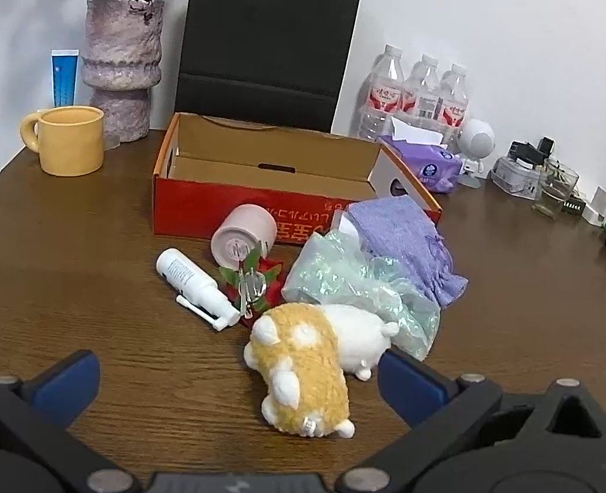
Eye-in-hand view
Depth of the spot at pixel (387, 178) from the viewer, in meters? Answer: 0.662 meters
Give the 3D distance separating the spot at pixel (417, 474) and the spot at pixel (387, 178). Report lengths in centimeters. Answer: 62.4 centimeters
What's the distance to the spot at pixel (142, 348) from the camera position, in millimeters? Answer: 327 millimeters
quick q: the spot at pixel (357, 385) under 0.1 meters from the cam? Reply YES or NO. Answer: NO
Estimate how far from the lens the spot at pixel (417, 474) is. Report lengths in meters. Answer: 0.064 meters
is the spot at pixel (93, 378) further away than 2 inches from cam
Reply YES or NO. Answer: YES
